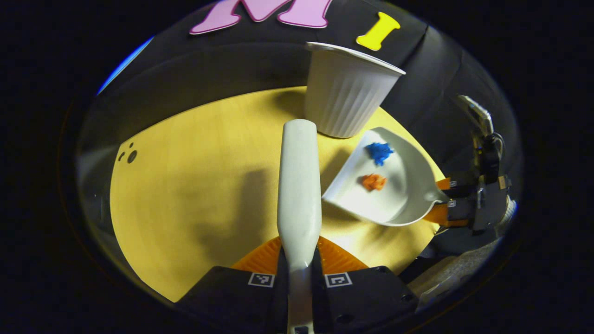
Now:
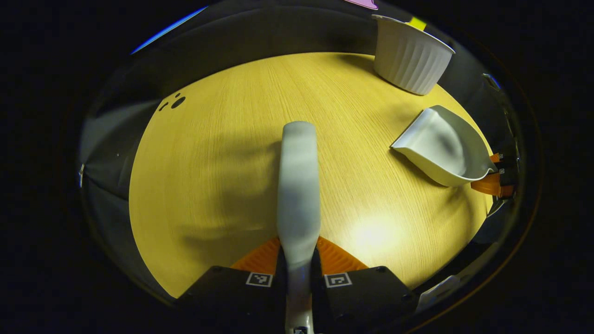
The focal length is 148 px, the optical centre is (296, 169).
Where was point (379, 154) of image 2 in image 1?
hidden
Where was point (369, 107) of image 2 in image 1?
hidden
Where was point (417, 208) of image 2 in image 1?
hidden
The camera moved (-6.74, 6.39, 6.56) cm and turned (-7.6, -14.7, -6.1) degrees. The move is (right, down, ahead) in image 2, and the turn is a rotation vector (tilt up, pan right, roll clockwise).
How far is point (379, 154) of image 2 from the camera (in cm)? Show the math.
Same point in image 1: hidden, so can't triangulate
Depth ~ 16.7 cm
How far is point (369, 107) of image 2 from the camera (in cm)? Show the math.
Same point in image 1: hidden, so can't triangulate
Depth ~ 19.7 cm
